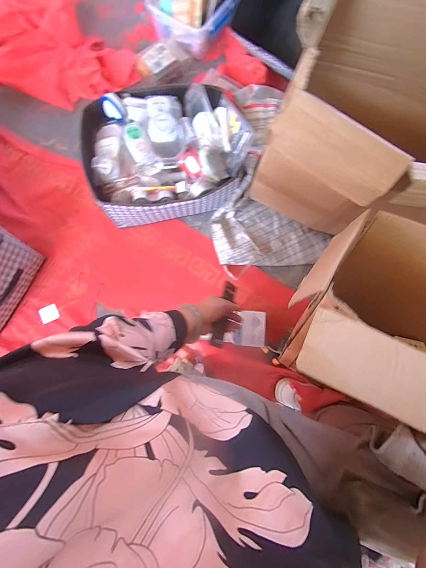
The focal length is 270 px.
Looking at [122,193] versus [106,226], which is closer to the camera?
[122,193]

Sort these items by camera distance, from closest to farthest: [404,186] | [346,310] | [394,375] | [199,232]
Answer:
1. [394,375]
2. [346,310]
3. [404,186]
4. [199,232]

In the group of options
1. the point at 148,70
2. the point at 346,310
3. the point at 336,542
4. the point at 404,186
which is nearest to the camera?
the point at 336,542

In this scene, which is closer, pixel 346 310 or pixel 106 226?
pixel 346 310

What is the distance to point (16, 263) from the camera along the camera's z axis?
0.744 m

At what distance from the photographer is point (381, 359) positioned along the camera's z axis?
31.9cm

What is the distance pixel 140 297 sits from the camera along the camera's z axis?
2.817ft

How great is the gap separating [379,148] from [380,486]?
0.477 metres

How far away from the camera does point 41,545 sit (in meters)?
0.106

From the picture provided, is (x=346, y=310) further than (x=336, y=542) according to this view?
Yes

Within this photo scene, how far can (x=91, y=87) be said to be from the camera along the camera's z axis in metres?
0.955

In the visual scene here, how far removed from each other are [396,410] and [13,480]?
12.81 inches

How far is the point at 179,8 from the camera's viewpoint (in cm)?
90.0

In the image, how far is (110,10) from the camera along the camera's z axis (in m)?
1.013

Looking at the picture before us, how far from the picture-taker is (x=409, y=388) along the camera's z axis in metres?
0.296

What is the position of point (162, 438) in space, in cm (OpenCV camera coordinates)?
(-3.4, 10.5, 18.0)

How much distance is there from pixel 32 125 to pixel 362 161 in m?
1.054

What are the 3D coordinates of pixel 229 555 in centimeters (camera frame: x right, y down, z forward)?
(1.0, 16.8, 16.4)

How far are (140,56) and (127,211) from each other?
2.125 feet

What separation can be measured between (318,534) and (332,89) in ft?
2.900

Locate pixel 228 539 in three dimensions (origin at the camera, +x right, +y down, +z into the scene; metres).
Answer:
(0.010, 0.166, 0.173)

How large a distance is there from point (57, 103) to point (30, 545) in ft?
4.005

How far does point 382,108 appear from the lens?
27.89 inches
